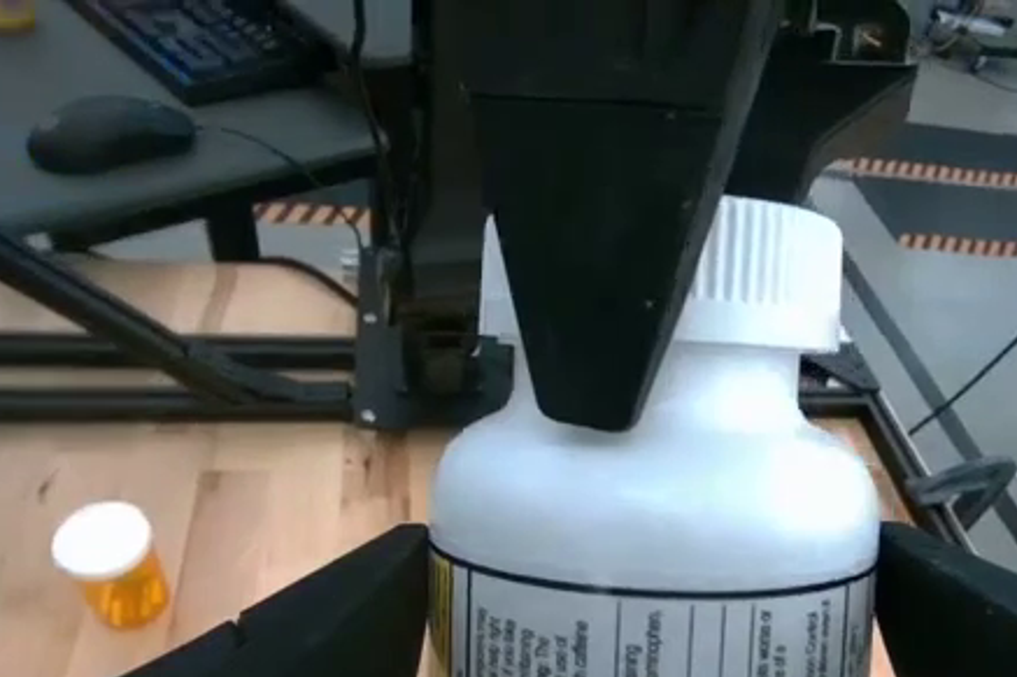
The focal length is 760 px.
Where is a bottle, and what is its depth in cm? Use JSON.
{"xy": [657, 550], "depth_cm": 8.4}
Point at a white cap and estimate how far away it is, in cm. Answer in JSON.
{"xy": [105, 536], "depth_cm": 39.2}
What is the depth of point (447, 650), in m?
0.10
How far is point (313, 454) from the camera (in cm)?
53.4
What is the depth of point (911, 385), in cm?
210.3
